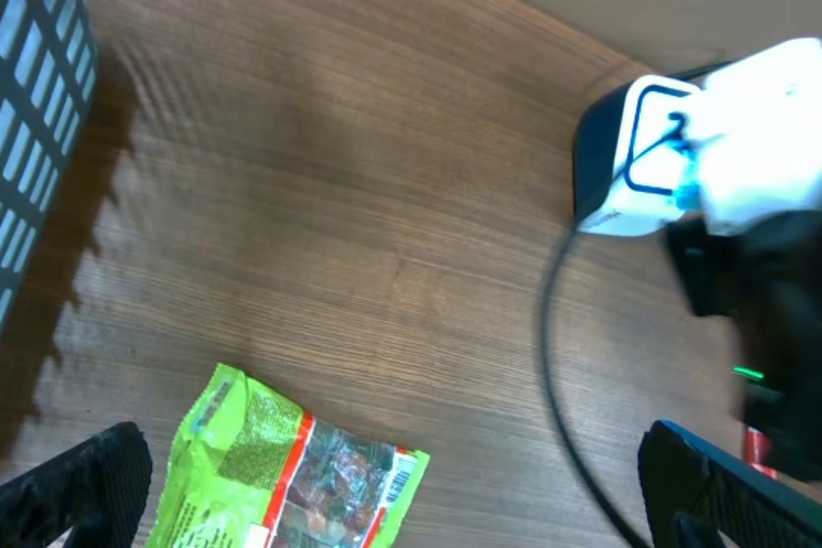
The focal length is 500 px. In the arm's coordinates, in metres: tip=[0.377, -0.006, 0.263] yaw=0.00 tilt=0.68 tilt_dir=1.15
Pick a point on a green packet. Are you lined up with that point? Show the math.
Green packet: at (279, 484)
Going straight down, the gripper lands at: (274, 379)
Error right in the picture ≈ 0.003 m
Error up in the picture ≈ -0.066 m
Picture right, in the arm's axes = (cos(yaw), sin(yaw)) = (cos(0.00), sin(0.00)) = (1.000, 0.000)
Picture up, in the arm's axes = (-sin(yaw), cos(yaw)) = (0.000, 1.000)
Move = error right × picture right + error up × picture up = 0.003 × (1.000, 0.000) + (-0.066) × (0.000, 1.000) = (0.003, -0.066) m
Goal = tip + move = (0.377, -0.006) + (0.003, -0.066) = (0.380, -0.072) m
Length of the move = √(0.003² + (-0.066)²) = 0.066 m
Lined up (within 0.02 m)? 0.066 ≥ 0.02, so no
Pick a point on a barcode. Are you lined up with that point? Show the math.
Barcode: at (404, 466)
Going straight down, the gripper lands at: (274, 379)
Error right in the picture ≈ 0.092 m
Error up in the picture ≈ -0.061 m
Picture right, in the arm's axes = (cos(yaw), sin(yaw)) = (cos(0.00), sin(0.00)) = (1.000, 0.000)
Picture up, in the arm's axes = (-sin(yaw), cos(yaw)) = (0.000, 1.000)
Move = error right × picture right + error up × picture up = 0.092 × (1.000, 0.000) + (-0.061) × (0.000, 1.000) = (0.092, -0.061) m
Goal = tip + move = (0.377, -0.006) + (0.092, -0.061) = (0.469, -0.067) m
Length of the move = √(0.092² + (-0.061)²) = 0.110 m
Lined up (within 0.02 m)? 0.110 ≥ 0.02, so no
